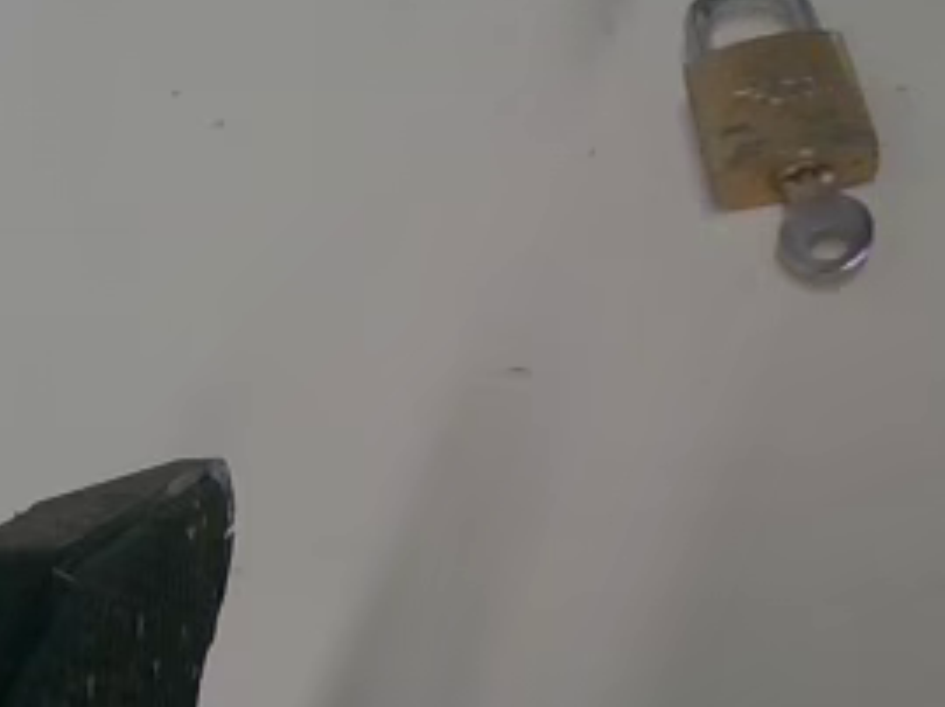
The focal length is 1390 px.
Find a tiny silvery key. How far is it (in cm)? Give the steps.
Pixel: (827, 243)
Edge pixels: (780, 216), (865, 258)
Size in pixels = sqrt((865 - 780)^2 + (258 - 216)^2) = 95 px
Physical size ≈ 1.3 cm
Depth = focal length * physical size / size in pixels = 1390 * 1.3 / 95 = 19.0 cm
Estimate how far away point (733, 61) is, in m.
0.192
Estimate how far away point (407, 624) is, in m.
0.163
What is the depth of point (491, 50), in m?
0.214
